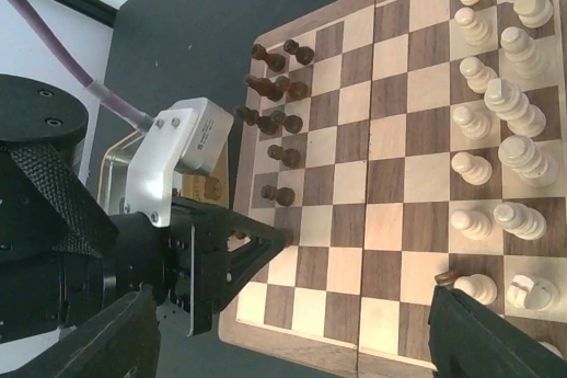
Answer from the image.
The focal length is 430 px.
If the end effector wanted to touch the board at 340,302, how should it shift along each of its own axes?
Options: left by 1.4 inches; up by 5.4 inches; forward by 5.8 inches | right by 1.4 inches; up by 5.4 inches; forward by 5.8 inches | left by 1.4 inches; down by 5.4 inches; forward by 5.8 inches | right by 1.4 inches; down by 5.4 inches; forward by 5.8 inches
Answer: right by 1.4 inches; down by 5.4 inches; forward by 5.8 inches
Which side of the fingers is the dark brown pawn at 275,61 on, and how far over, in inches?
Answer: Left by 0.6 inches
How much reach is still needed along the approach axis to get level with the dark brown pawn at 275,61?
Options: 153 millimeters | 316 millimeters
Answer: 316 millimeters
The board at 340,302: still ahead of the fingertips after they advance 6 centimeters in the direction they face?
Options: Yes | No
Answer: Yes
